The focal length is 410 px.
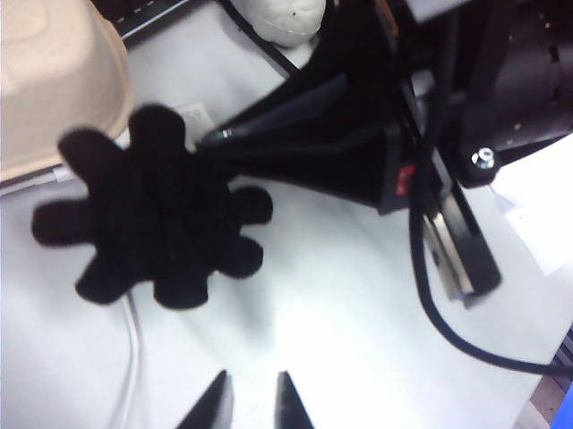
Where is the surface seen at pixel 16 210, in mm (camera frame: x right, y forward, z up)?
(-143, 210, 3)

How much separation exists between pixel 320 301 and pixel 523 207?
0.201m

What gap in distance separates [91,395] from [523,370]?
261mm

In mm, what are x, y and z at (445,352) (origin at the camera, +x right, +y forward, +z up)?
(97, 263, -88)

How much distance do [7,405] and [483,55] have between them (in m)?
0.235

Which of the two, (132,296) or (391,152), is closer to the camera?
(391,152)

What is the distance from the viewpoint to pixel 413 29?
14.8cm

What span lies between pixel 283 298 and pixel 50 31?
171 millimetres

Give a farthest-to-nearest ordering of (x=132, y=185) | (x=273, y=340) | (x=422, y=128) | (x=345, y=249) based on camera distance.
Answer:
1. (x=345, y=249)
2. (x=273, y=340)
3. (x=132, y=185)
4. (x=422, y=128)

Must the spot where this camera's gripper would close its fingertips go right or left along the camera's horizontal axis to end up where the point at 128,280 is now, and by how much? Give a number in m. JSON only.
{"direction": "left", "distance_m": 0.057}

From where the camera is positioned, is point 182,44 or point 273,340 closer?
point 273,340

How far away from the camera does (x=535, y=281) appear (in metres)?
0.310

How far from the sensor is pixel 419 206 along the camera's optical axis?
0.485 ft

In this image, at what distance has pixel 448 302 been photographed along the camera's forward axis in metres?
0.277

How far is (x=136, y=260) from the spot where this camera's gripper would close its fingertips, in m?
0.092

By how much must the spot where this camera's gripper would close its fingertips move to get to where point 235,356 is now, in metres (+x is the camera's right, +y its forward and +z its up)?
(-0.023, 0.125, -0.038)

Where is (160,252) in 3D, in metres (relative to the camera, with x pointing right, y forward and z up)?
(-0.057, 0.173, -0.016)

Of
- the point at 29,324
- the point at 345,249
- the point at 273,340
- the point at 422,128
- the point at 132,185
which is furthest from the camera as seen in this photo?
the point at 345,249

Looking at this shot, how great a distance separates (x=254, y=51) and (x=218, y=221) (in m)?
0.171

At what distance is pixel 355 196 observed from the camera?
0.589 ft

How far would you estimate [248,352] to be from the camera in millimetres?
223

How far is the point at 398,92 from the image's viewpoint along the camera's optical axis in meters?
0.138

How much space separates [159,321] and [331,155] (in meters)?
0.125

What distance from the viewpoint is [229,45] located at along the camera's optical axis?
296mm

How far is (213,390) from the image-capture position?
85 mm

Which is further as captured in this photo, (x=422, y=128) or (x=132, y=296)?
(x=132, y=296)

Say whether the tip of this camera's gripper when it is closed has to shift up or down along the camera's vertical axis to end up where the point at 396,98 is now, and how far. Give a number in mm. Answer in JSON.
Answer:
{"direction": "up", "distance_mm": 77}
